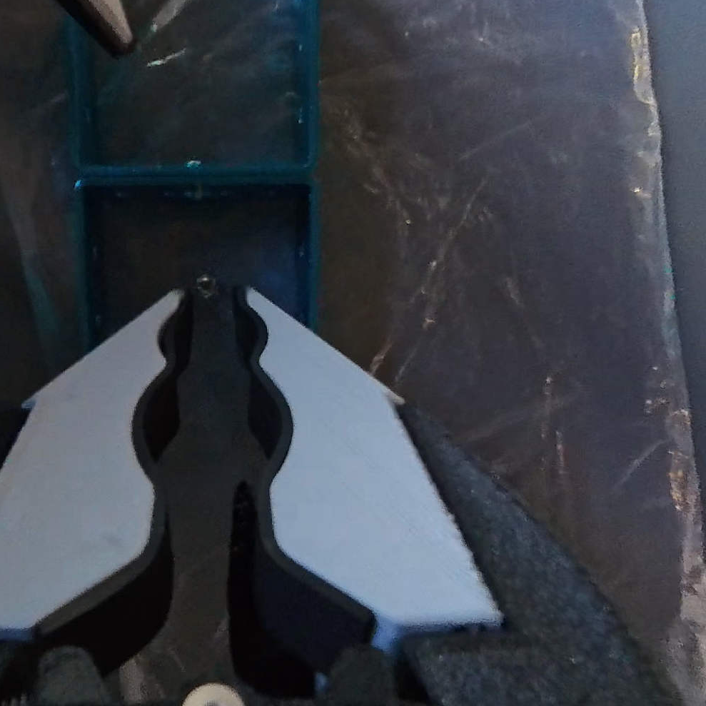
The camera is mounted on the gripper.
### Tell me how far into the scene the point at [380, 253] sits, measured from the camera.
Depth: 0.165 m.

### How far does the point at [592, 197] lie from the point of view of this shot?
I'd say 0.178 m.

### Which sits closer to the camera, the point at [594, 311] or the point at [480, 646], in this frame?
Should be the point at [480, 646].

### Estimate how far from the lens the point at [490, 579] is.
Around 0.073 m.

